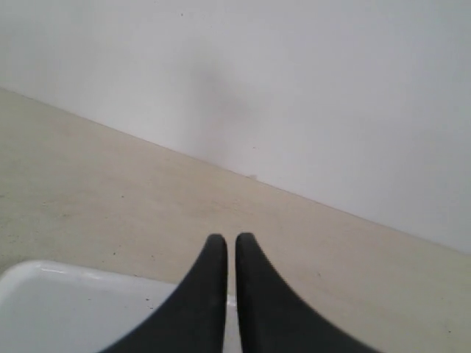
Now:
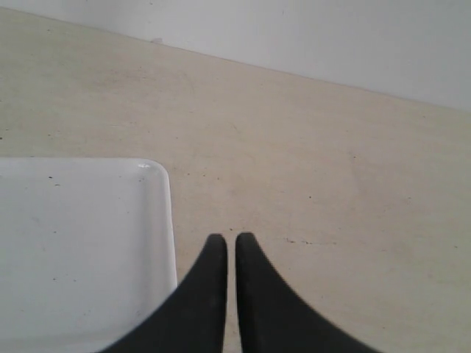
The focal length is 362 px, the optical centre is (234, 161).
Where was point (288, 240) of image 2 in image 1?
out of view
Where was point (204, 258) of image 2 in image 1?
on the gripper
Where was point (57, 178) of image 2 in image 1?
[151, 300]
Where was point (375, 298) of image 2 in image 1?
out of view
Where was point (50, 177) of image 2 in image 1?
[147, 299]
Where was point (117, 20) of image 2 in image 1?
[222, 156]
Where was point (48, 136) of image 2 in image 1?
[151, 257]
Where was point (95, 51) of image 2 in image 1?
[200, 181]
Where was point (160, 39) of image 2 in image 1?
[256, 176]
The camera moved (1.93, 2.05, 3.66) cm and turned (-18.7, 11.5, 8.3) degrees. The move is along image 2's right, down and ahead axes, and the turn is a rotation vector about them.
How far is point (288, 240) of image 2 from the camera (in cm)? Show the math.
In image 1: out of view, so can't triangulate
Estimated depth ≈ 34.8 cm
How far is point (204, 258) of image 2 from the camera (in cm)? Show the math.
In image 1: it moves with the camera, so can't triangulate
Estimated depth ≈ 9.7 cm
